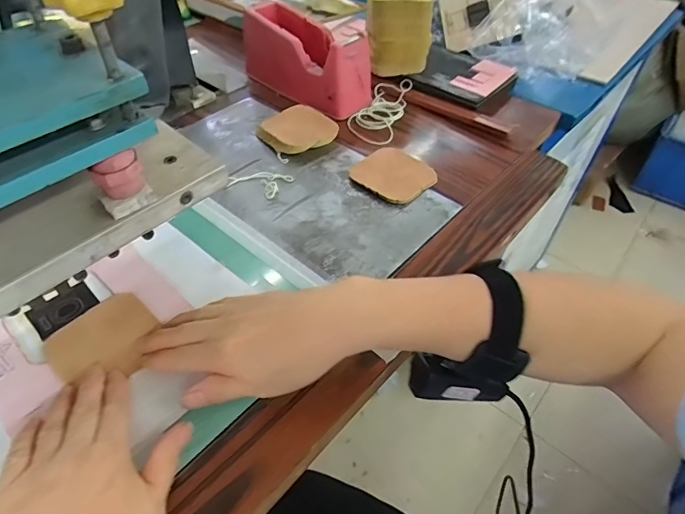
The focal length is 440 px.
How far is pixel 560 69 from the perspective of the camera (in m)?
0.638

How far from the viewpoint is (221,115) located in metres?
0.592

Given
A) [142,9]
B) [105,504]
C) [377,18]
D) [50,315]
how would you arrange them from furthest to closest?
1. [377,18]
2. [142,9]
3. [50,315]
4. [105,504]

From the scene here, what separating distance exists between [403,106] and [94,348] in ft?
1.540

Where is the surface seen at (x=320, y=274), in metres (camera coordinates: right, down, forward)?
(-0.021, 0.016, 0.409)

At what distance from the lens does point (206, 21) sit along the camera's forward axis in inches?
30.97

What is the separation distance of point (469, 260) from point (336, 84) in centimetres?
28.1

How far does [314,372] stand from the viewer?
286 millimetres

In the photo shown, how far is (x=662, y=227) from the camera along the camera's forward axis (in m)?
1.643

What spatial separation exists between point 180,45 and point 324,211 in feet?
1.052

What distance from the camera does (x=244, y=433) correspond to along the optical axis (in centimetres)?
31.4

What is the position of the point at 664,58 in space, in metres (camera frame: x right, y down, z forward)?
(0.992, -0.613, 1.407)

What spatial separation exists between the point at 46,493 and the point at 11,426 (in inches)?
4.34

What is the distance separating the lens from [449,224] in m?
0.466

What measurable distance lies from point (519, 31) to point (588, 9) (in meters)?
0.086

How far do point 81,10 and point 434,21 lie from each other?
24.68 inches

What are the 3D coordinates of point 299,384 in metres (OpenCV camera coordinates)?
(-0.029, 0.083, 0.289)

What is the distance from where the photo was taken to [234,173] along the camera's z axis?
51.1cm

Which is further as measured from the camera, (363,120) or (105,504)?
(363,120)

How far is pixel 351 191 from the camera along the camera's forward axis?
19.27 inches

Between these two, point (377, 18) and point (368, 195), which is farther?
point (377, 18)

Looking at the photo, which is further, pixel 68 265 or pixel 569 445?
pixel 569 445

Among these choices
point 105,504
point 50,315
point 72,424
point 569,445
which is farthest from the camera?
point 569,445
